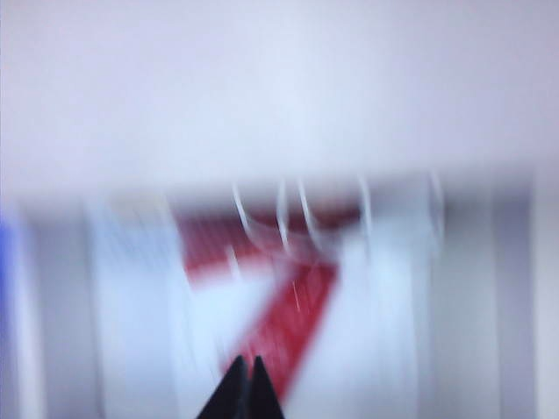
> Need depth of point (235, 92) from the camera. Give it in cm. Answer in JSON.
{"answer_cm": 15.6}
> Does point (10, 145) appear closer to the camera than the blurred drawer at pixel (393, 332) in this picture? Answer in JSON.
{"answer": true}
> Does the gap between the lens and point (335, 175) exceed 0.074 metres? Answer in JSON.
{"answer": true}
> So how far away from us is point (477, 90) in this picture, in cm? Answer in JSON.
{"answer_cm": 13.9}
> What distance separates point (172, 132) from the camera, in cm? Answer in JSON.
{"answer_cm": 16.3}
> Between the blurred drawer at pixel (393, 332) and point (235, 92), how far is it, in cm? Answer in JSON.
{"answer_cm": 23.0}
